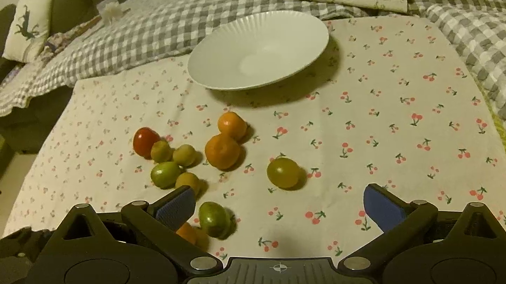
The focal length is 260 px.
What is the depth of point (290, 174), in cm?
23.5
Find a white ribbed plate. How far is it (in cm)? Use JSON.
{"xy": [256, 50], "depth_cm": 42.0}
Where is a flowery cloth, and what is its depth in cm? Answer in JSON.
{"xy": [388, 108], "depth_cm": 28.2}
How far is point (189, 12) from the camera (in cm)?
48.0
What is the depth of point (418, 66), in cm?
30.2
